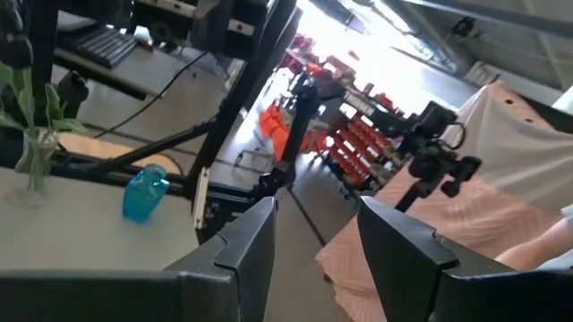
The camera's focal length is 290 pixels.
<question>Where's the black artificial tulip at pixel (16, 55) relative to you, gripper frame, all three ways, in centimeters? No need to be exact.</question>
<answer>left 34, then up 6, then forward 27</answer>
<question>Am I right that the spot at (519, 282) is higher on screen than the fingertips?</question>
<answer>no</answer>
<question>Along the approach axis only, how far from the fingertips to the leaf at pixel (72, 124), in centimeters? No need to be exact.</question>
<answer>30</answer>
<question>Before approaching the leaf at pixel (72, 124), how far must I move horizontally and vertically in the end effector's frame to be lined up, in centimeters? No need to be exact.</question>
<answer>left 32, then down 3</answer>
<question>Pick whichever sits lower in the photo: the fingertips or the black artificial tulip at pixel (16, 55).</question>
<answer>the fingertips</answer>
